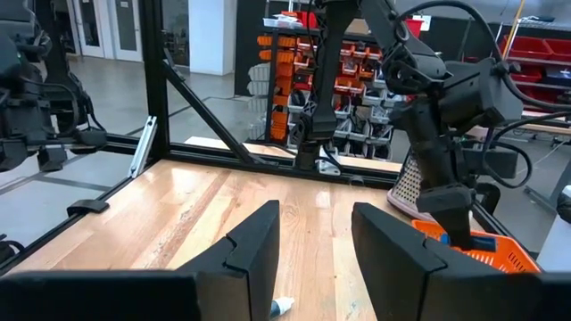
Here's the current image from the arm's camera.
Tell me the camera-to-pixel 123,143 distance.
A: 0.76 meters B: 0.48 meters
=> A
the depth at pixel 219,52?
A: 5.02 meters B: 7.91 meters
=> A
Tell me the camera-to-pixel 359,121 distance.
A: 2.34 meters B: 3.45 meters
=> A
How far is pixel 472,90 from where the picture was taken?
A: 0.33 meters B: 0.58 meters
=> A
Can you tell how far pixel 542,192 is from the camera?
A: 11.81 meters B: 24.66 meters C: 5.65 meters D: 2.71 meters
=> D
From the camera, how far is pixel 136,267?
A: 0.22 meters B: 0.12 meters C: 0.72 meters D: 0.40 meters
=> D
